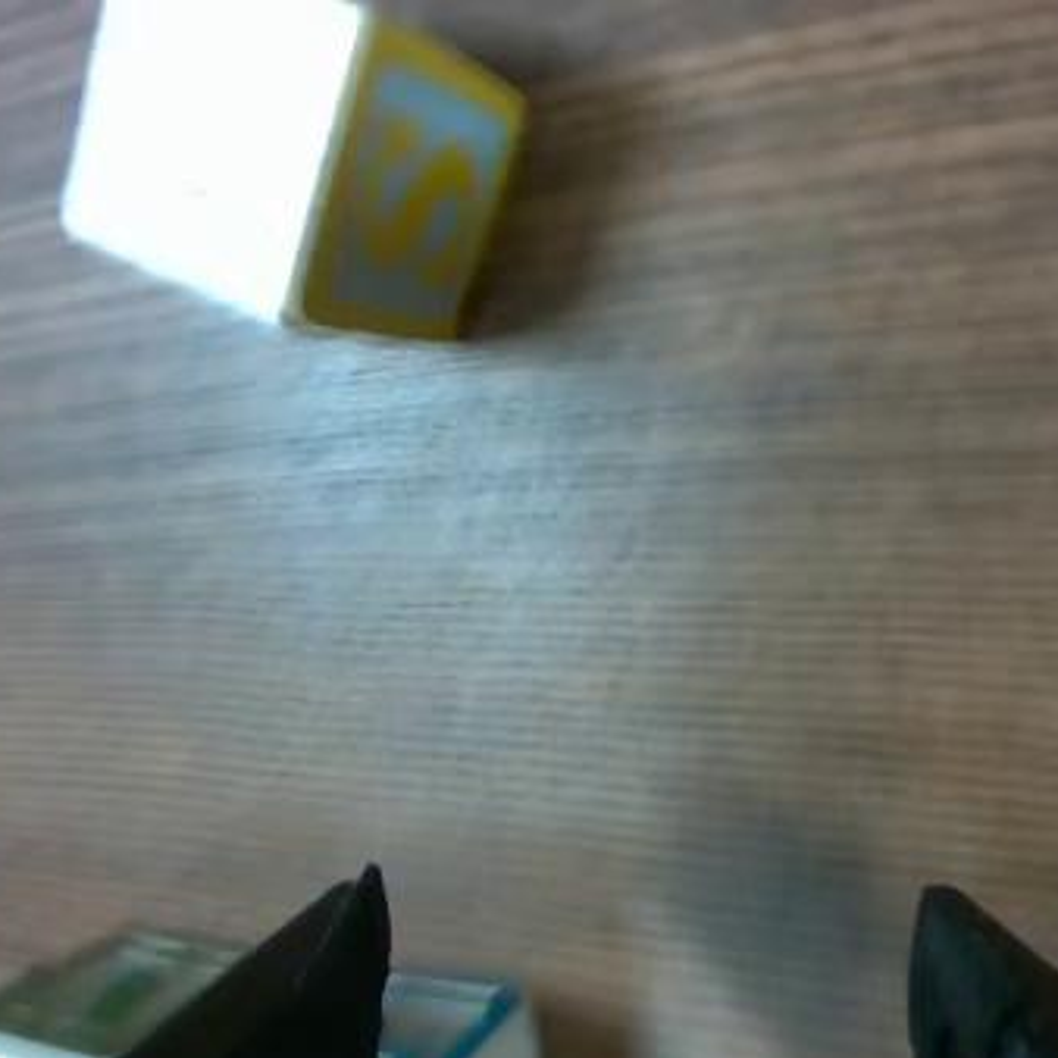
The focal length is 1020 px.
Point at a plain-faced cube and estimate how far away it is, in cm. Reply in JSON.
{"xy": [298, 139], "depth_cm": 9.3}
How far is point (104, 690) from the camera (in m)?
0.153
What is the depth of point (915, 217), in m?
0.103
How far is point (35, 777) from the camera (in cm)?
16.0
